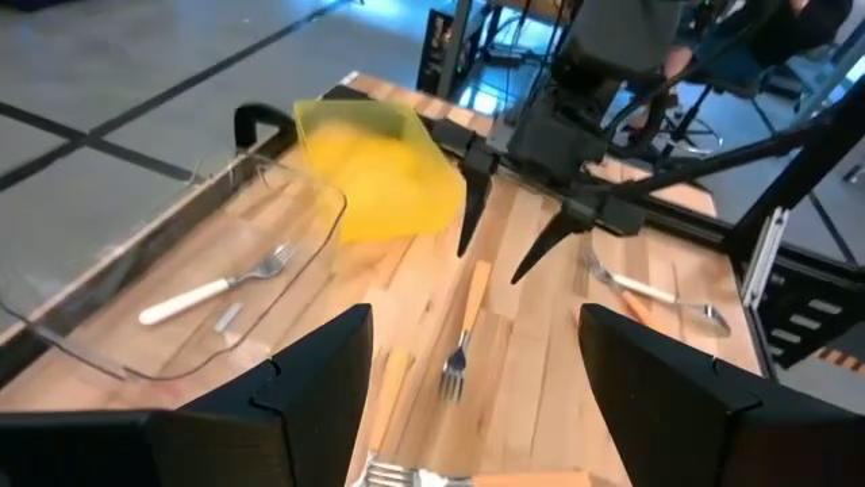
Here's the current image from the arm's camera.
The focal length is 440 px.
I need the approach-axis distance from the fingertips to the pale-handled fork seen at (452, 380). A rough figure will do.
11 in
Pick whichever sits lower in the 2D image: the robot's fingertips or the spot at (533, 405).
the spot at (533, 405)
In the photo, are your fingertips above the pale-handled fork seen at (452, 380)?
yes
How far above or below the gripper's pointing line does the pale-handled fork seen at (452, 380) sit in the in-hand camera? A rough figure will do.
down: 9 in
